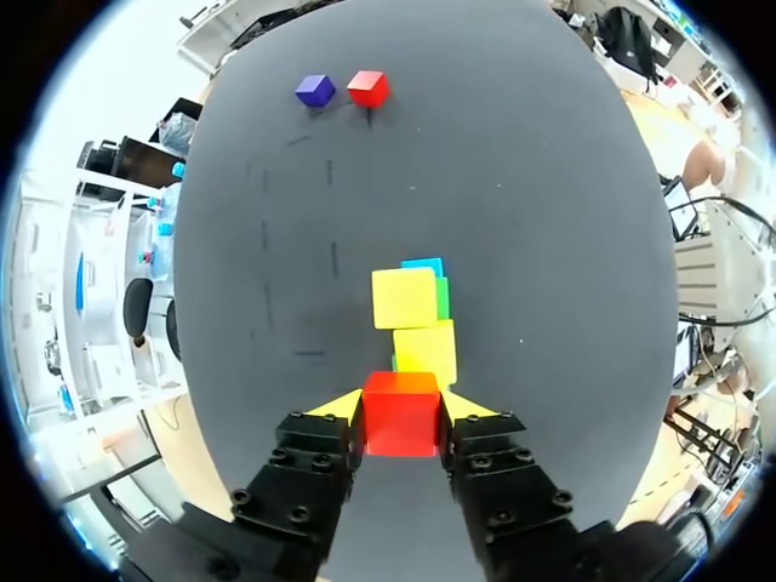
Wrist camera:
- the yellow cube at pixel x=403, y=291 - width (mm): 32
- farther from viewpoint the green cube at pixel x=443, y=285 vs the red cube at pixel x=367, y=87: red cube
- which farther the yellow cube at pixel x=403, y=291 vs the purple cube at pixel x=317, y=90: purple cube
